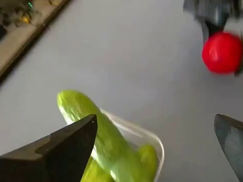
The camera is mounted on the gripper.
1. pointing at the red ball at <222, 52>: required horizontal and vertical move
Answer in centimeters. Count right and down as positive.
+10.6, -3.0
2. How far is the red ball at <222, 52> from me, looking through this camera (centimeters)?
23.4
